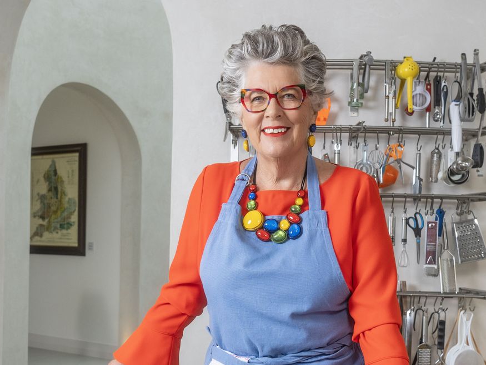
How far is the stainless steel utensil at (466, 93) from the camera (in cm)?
261.3
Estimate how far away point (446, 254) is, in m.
2.688
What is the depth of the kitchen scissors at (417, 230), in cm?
273.6
